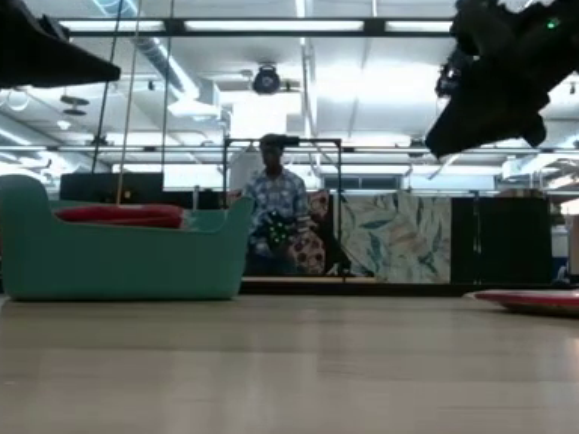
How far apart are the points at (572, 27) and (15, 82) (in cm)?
42.9
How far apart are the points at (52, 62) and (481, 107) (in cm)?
34.0
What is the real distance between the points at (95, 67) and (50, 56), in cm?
3.2
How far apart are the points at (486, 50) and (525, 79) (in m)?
0.072
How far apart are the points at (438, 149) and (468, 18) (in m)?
0.130
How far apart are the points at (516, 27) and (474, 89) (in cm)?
6.0
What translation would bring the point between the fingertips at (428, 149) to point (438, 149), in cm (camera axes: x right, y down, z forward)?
1.0, -0.1, 0.6
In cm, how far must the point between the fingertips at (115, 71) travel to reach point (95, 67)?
1.8
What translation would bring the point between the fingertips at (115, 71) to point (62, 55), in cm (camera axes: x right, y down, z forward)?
-2.9, -0.5, -2.6
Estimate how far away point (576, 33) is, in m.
0.387
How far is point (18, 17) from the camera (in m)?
0.355
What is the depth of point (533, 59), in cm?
39.9
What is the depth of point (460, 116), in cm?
42.2
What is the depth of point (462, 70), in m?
0.411
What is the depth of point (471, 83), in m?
0.418
